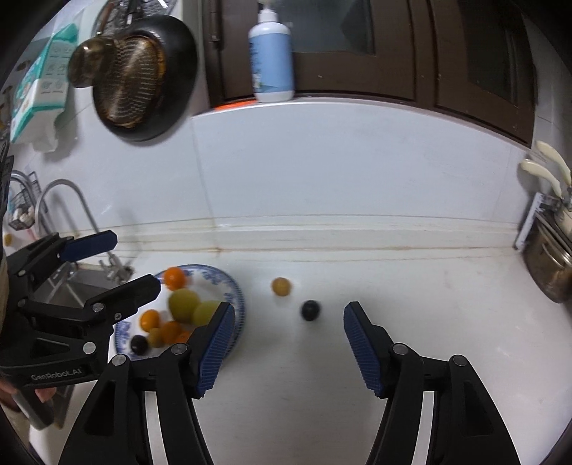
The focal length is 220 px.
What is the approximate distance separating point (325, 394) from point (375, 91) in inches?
17.37

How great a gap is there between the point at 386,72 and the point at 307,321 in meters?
0.413

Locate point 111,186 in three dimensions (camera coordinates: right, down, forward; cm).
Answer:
(-37.9, -12.7, 34.2)

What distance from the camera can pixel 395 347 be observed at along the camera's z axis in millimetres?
73

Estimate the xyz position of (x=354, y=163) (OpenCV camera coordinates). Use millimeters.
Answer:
(98, -124, 304)

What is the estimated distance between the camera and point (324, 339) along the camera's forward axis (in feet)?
0.836

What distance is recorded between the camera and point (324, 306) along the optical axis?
0.969 feet

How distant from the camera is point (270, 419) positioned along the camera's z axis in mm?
177

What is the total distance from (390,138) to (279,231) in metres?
0.236

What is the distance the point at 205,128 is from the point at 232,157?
6.3cm

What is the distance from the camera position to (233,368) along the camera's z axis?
22.7 centimetres

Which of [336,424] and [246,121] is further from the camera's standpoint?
[246,121]

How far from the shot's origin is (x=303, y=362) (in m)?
0.231

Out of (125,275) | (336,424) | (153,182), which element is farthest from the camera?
(125,275)

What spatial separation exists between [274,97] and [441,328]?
404mm

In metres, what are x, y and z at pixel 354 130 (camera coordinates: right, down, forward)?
(0.093, -0.164, 0.273)

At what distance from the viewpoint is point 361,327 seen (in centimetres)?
9.1

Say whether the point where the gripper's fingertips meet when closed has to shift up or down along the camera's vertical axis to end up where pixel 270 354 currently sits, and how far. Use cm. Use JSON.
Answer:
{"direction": "down", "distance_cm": 9.4}

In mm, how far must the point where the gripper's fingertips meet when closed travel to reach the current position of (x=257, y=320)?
171

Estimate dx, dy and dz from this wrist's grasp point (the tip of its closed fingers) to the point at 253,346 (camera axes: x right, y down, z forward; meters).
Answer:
(-0.046, 0.088, 0.123)

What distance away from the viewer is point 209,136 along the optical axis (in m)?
0.289

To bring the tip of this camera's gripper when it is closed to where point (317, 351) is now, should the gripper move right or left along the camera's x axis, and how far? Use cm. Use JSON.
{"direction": "right", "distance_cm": 3.2}

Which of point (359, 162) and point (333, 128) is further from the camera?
point (359, 162)

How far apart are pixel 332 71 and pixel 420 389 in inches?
15.63

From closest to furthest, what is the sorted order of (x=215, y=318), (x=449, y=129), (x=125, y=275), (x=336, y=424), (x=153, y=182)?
(x=215, y=318)
(x=336, y=424)
(x=449, y=129)
(x=153, y=182)
(x=125, y=275)

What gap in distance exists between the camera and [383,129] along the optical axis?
26.6 centimetres

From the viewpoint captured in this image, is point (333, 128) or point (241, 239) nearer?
point (333, 128)
